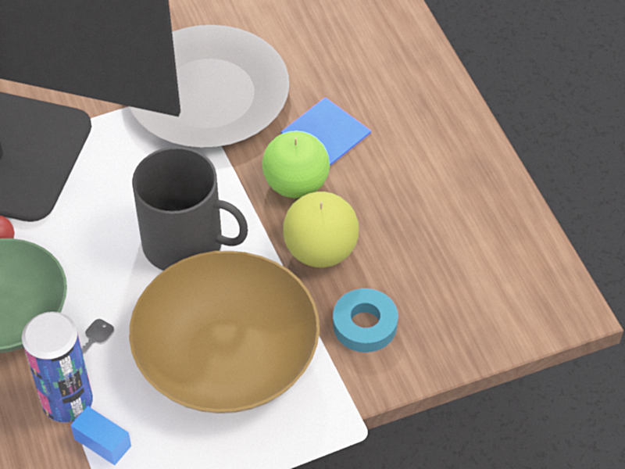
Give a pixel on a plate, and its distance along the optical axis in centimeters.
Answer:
(221, 87), 175.2 centimeters

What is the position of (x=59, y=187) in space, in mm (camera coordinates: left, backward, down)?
(289, -1654, -54)

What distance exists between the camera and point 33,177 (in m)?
1.663

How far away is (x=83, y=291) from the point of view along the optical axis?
1581 mm

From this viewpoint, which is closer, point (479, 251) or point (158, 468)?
point (158, 468)

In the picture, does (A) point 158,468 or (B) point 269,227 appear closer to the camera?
(A) point 158,468

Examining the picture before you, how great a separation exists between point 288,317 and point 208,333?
0.087 m

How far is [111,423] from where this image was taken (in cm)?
145.1

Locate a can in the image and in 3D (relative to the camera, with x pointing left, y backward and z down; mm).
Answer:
(57, 366), at (245, -1393, 127)

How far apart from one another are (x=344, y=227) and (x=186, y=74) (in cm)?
34.0

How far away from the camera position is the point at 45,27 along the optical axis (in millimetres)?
1484

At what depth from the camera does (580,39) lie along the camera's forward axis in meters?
2.802

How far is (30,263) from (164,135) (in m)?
0.230

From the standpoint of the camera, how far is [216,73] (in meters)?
1.765

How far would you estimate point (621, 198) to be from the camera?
2.573m

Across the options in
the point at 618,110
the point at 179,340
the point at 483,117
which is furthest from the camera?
the point at 618,110

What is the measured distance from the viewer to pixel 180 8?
1837 millimetres

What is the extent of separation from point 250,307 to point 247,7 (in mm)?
461

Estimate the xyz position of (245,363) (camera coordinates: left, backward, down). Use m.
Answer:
(0.070, -1.523, 0.135)
